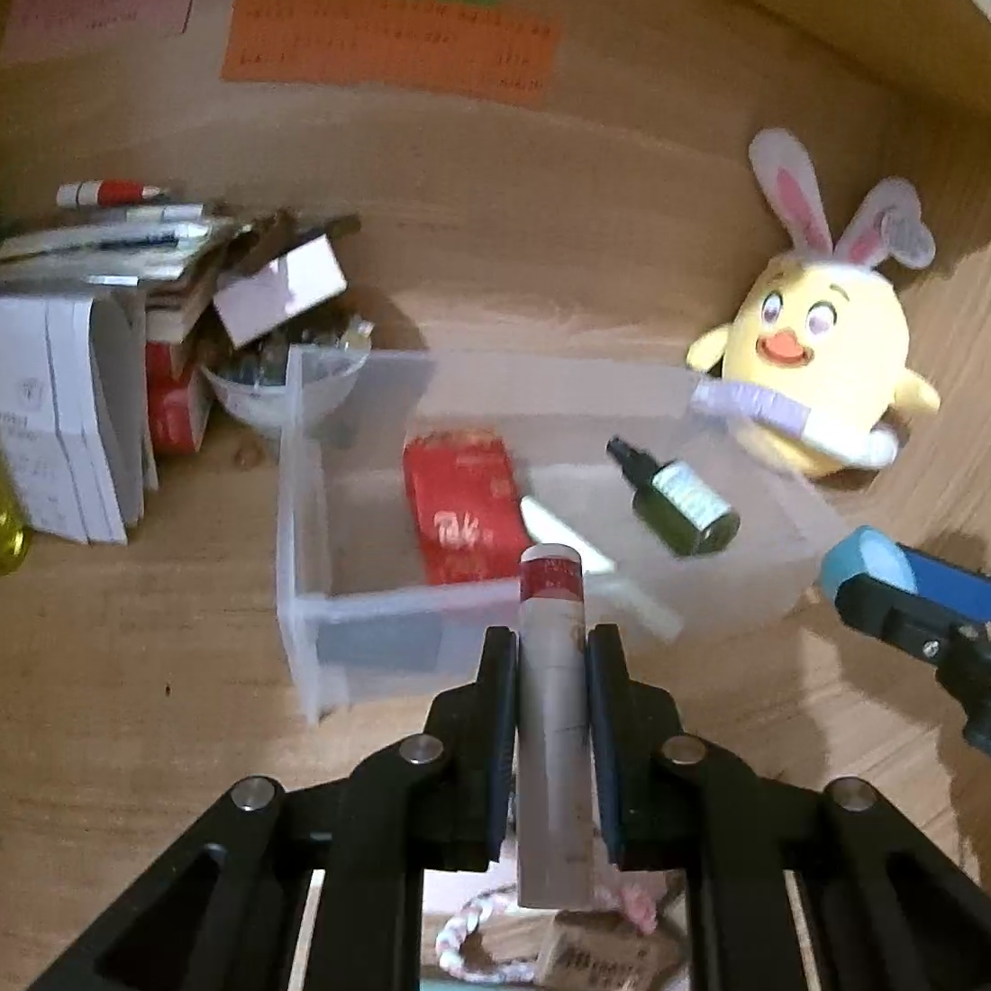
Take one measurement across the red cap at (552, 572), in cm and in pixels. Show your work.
Physical size ~ 1.5 cm
Edges: (520, 572), (581, 572)
Size in pixels = 581 - 520 = 61 px
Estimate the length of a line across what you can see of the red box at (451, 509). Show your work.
Physical size ~ 5.7 cm
Edges: (413, 519), (519, 494)
Size in pixels = sqrt((519 - 413)**2 + (519 - 494)**2) = 109 px
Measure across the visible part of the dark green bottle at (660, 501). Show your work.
Physical size ~ 4.2 cm
Edges: (641, 522), (691, 469)
Size in pixels = sqrt((691 - 641)**2 + (522 - 469)**2) = 73 px
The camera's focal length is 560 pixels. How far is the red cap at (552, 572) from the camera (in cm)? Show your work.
Distance from the camera = focal length * physical size / size in pixels = 560 * 1.5 / 61 = 13.8 cm
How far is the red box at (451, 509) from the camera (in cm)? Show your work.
Distance from the camera = focal length * physical size / size in pixels = 560 * 5.7 / 109 = 29.3 cm
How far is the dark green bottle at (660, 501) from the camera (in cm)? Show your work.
Distance from the camera = focal length * physical size / size in pixels = 560 * 4.2 / 73 = 32.2 cm
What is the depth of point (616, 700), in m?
0.09
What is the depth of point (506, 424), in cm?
32.5
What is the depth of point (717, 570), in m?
0.21
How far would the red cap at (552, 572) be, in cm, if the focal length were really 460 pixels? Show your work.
Distance from the camera = focal length * physical size / size in pixels = 460 * 1.5 / 61 = 11.3 cm
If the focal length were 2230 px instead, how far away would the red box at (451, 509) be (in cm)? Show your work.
Distance from the camera = focal length * physical size / size in pixels = 2230 * 5.7 / 109 = 116.6 cm
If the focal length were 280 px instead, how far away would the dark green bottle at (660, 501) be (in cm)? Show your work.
Distance from the camera = focal length * physical size / size in pixels = 280 * 4.2 / 73 = 16.1 cm
